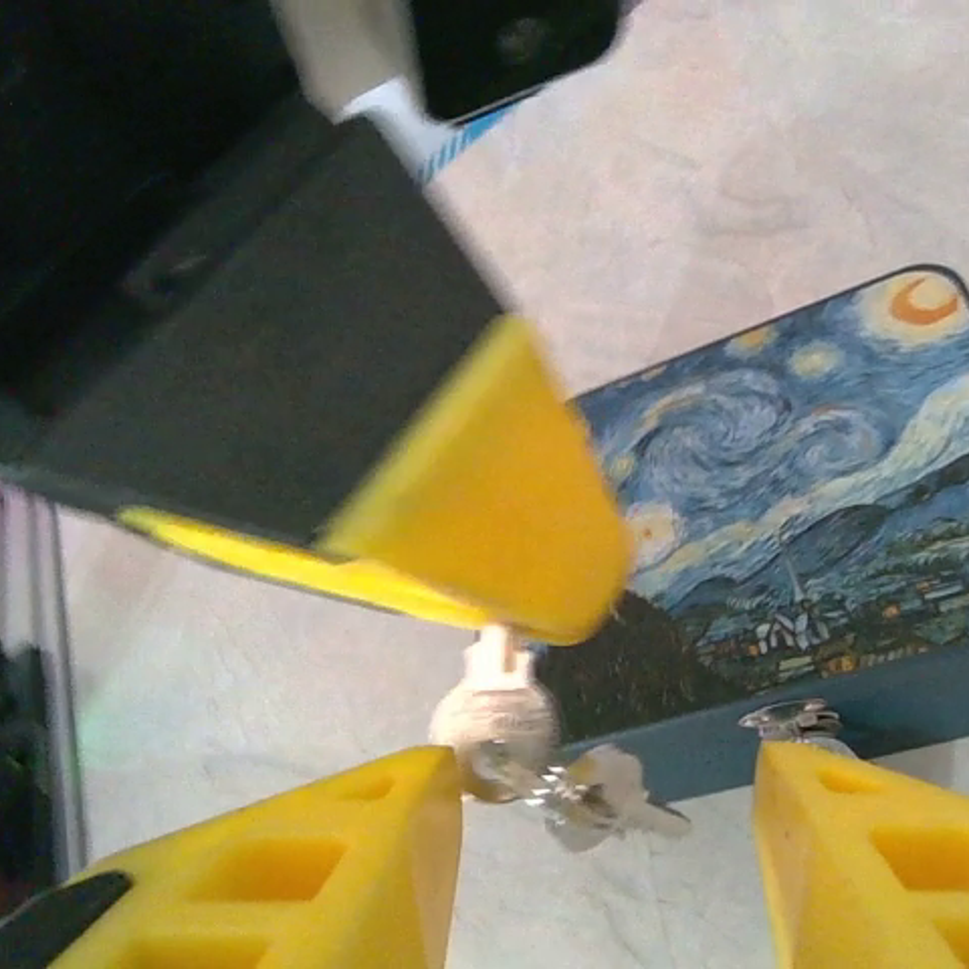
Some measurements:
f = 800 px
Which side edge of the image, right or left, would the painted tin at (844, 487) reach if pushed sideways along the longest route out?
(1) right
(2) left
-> 2
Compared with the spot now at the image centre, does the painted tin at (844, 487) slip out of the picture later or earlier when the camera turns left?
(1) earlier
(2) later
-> 1
